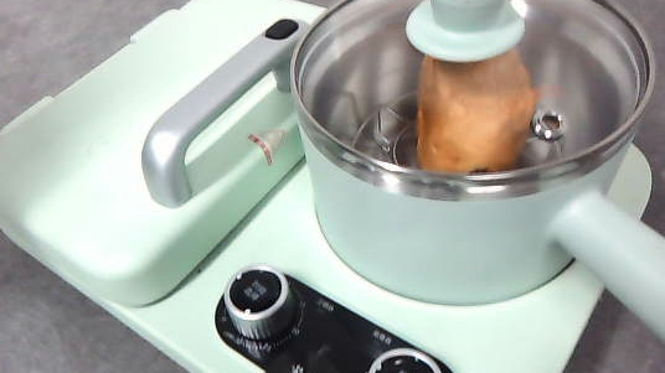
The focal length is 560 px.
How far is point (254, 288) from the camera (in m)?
0.278
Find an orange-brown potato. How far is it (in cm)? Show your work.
Pixel: (477, 105)
Edge pixels: (416, 114), (533, 109)
Size in pixels = sqrt((533 - 416)**2 + (114 - 109)**2) = 117 px
True size ~ 5.3 cm
Depth = focal length * true size / size in pixels = 560 * 5.3 / 117 = 25.4 cm
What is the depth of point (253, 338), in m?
0.281
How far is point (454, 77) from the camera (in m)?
0.251
